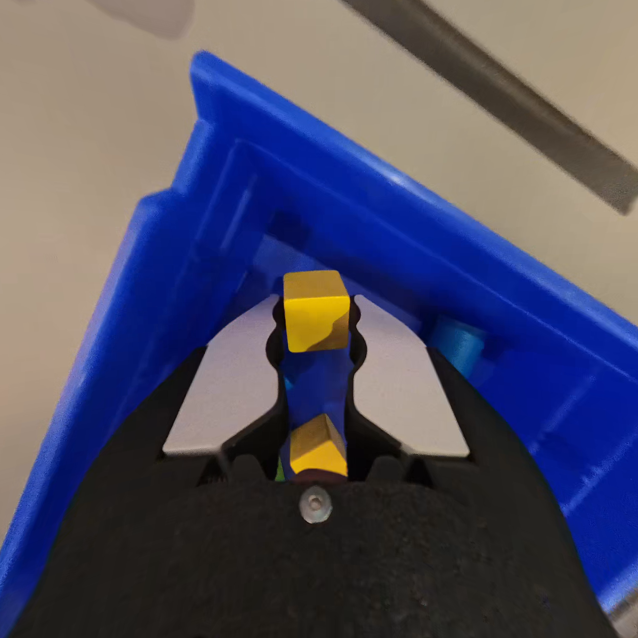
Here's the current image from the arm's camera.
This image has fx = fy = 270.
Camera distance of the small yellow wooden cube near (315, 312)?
Estimated at 0.120 m.

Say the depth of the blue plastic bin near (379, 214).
Looks like 0.090 m.

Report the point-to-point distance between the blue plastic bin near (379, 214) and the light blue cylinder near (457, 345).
0.102 m or so.

